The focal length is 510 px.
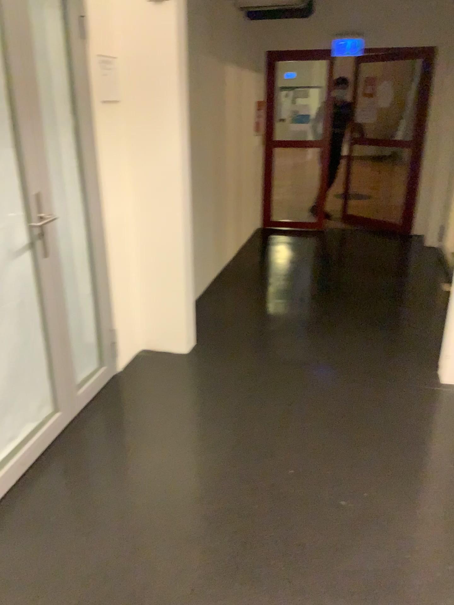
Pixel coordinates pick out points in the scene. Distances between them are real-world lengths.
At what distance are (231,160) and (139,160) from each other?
6.24ft

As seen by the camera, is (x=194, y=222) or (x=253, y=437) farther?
(x=194, y=222)

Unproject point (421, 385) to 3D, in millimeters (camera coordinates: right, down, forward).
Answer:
(1092, 501, 2832)

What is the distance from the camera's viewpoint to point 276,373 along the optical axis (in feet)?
9.73

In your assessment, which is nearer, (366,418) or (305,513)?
(305,513)

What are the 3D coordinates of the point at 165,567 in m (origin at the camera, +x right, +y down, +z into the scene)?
(-0.21, 0.93, 1.73)

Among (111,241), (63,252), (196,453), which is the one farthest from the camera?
(111,241)

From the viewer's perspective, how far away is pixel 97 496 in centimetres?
205

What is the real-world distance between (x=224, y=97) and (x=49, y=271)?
8.85ft

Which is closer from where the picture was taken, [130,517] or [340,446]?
[130,517]

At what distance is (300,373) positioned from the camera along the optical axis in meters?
2.96

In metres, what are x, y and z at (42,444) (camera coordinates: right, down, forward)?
(-0.83, 0.67, 2.28)

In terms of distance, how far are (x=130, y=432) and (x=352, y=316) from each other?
79.5 inches

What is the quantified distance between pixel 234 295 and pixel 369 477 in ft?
7.36

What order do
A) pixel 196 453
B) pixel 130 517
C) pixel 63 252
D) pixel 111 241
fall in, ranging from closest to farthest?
pixel 130 517
pixel 196 453
pixel 63 252
pixel 111 241

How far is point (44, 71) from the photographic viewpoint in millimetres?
2270

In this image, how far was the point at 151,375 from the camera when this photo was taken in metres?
2.95

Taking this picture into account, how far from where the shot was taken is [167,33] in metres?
2.72

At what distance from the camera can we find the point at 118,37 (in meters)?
2.44

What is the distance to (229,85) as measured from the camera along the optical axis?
4.31 metres

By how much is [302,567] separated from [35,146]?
1860 mm

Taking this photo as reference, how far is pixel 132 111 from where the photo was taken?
8.74 ft

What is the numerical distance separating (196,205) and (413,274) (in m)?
2.59
